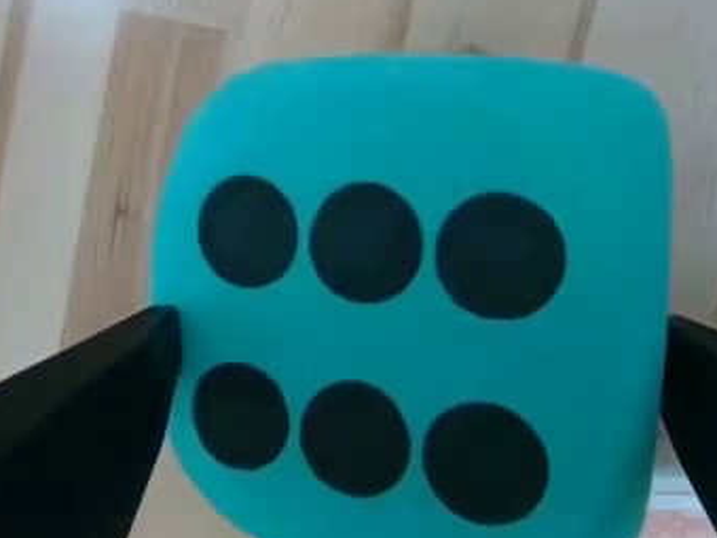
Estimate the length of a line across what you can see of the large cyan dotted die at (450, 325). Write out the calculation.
Physical size ~ 7.1 cm
Endpoints: (182, 325), (665, 325)
Size in pixels = 665 - 182 = 483 px
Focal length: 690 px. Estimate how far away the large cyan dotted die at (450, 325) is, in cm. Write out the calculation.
Distance from the camera = focal length * physical size / size in pixels = 690 * 7.1 / 483 = 10.1 cm
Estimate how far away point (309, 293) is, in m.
0.103
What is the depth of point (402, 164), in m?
0.099
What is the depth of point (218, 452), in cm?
10.8
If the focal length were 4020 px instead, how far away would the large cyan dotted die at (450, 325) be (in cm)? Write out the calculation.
Distance from the camera = focal length * physical size / size in pixels = 4020 * 7.1 / 483 = 59.1 cm
